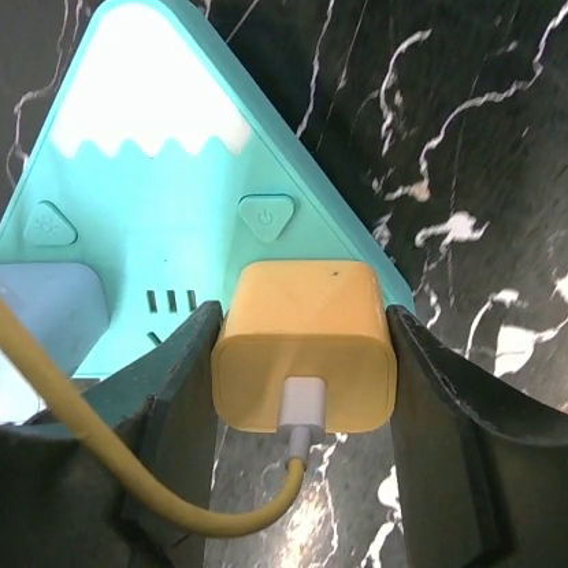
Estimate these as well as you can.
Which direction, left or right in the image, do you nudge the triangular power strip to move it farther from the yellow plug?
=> Left
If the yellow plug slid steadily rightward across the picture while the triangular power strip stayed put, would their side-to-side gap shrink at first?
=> No
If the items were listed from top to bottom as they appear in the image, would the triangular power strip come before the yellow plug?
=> Yes
